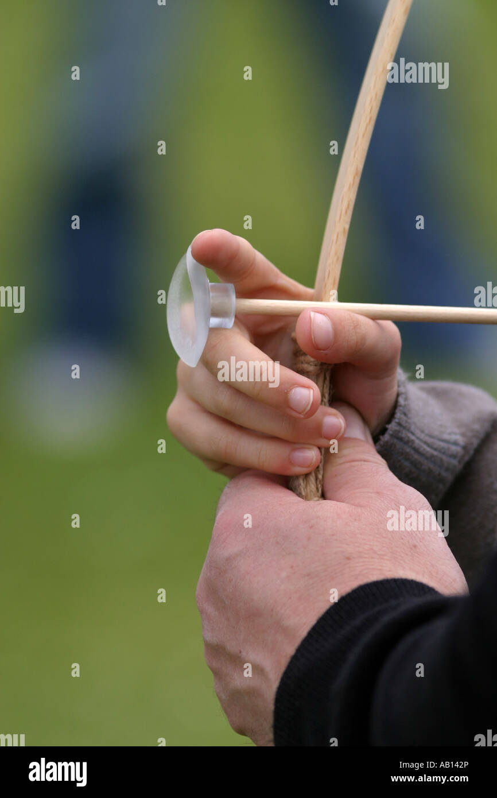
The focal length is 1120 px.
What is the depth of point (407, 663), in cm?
32.8
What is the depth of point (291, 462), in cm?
43.3
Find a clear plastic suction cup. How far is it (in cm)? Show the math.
Position in the image: (196, 309)
Endpoints: (190, 247), (191, 364)
Apparent size = √((191 − 190)² + (364 − 247)²) = 117 px
Actual size ≈ 4.4 cm
Depth = focal length × actual size / apparent size = 1120 × 4.4 / 117 = 42.1 cm
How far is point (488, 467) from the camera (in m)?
0.543
